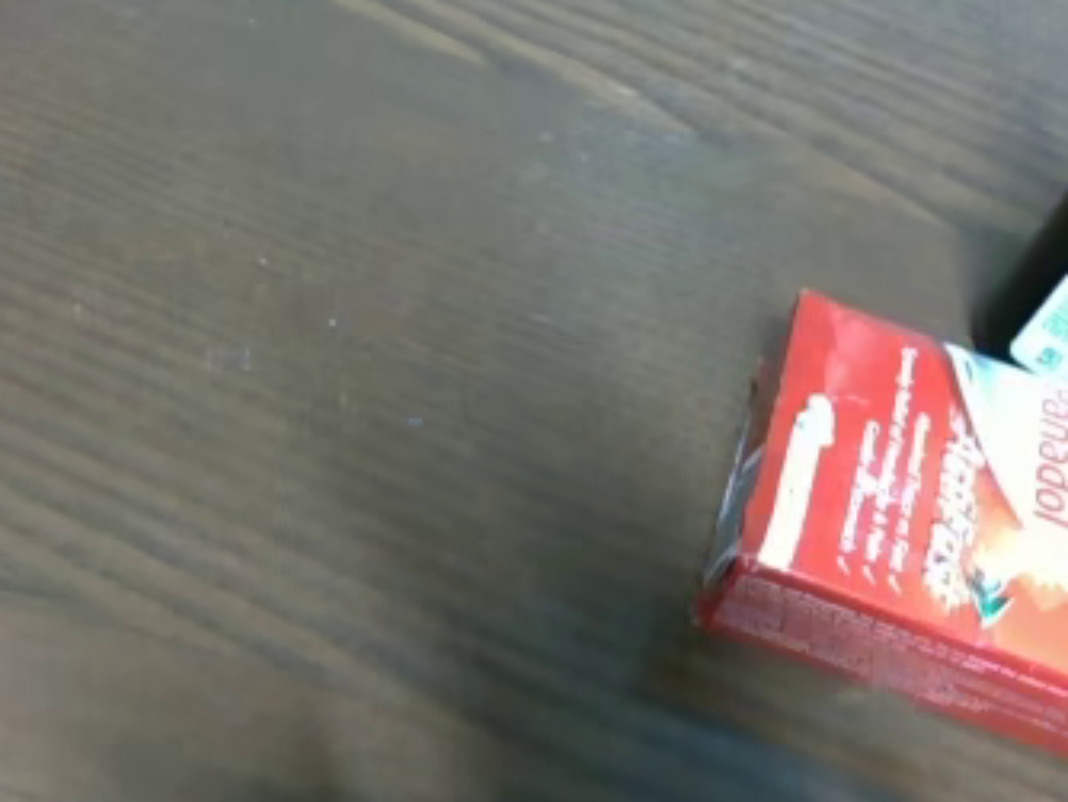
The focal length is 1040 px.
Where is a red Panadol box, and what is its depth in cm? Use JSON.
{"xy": [941, 528], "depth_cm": 19.7}
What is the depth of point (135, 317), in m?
0.226
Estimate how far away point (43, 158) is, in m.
0.244
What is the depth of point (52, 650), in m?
0.188
